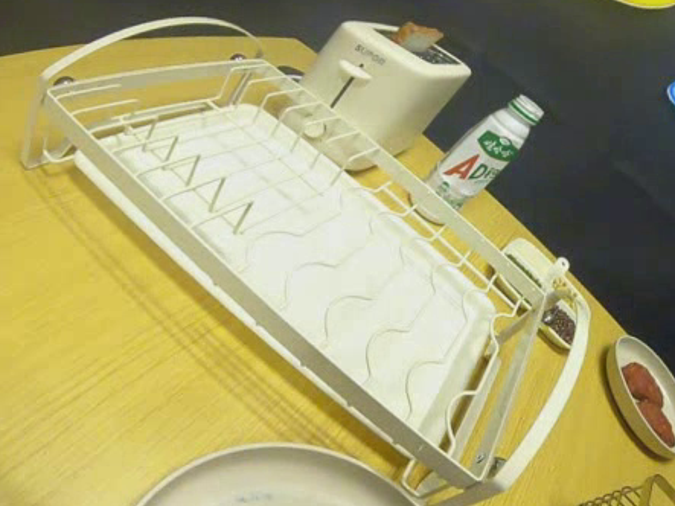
Depth to point (232, 41), please. Measure in centimetres. Digits only.

74.3

Tell me how far into the scene point (450, 410) sits, measured from the camera. Measure in centimetres. Digits only.

36.5

How far is point (590, 43) from me, looking through this camera? Measure in centimetres. Digits only.

72.5

For this photo, is point (559, 433) or point (628, 227) closer to the camera?

point (559, 433)

Relative to the camera, is point (384, 256) nearer than point (186, 412)? Answer yes or no.

no

Give me the direct distance from point (186, 412) to point (450, 410). Measure in centimetres. Digits only.

20.7

